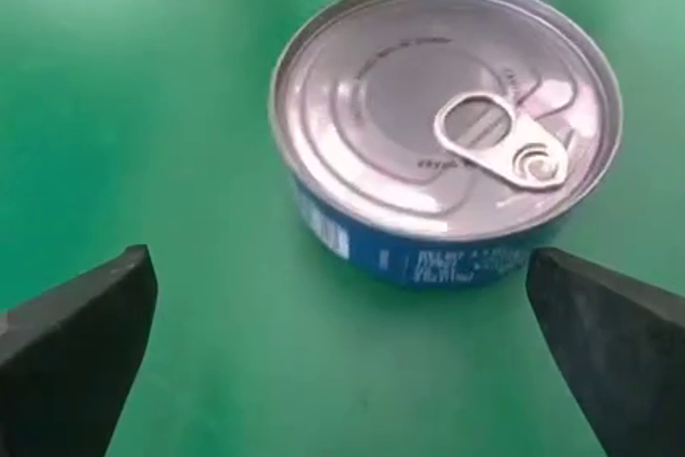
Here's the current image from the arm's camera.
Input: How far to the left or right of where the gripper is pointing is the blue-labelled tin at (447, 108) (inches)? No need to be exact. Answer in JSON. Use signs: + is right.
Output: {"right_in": 1}
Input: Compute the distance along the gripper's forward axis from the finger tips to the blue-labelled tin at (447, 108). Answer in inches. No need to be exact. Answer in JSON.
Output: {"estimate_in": 1}
